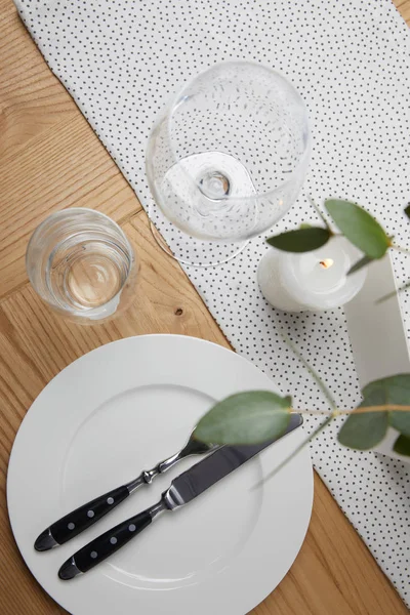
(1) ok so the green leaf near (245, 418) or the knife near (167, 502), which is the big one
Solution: The knife
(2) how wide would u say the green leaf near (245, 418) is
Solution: 2.8 centimeters
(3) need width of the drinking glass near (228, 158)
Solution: 11.7 centimeters
